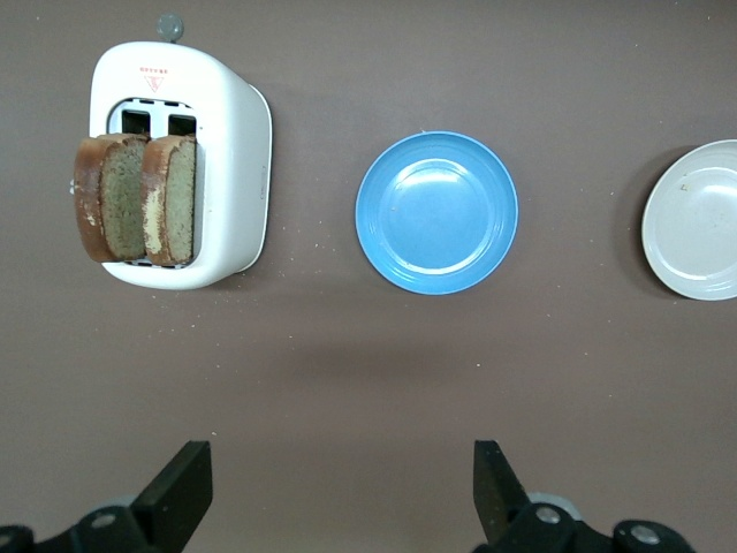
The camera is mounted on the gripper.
The along-axis distance from the fingertips to the blue plate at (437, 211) works out to 0.41 m.
Aligning the TCP with the white toaster requires a shift to the left.
The TCP, moving up or down in the tool frame to center on the blue plate, needs to go 0.12 m up.
Taken left-right from the claw, the blue plate is located 0.09 m to the right.
The axial distance from the jaws to the white toaster is 0.26 m.
